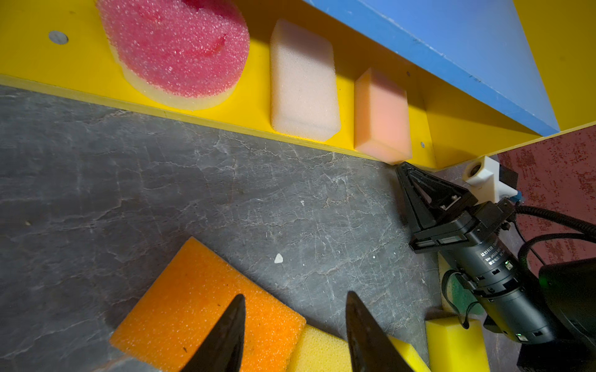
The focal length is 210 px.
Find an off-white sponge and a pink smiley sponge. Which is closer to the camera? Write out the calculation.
Off-white sponge: at (305, 106), depth ≈ 20.7 cm
Pink smiley sponge: at (178, 43), depth ≈ 15.0 cm
Compare the depths: 15.0 < 20.7
Answer: pink smiley sponge
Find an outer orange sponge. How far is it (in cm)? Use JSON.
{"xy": [162, 332], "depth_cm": 13.7}
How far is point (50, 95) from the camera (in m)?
0.150
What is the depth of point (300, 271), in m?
0.208
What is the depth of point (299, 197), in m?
0.227
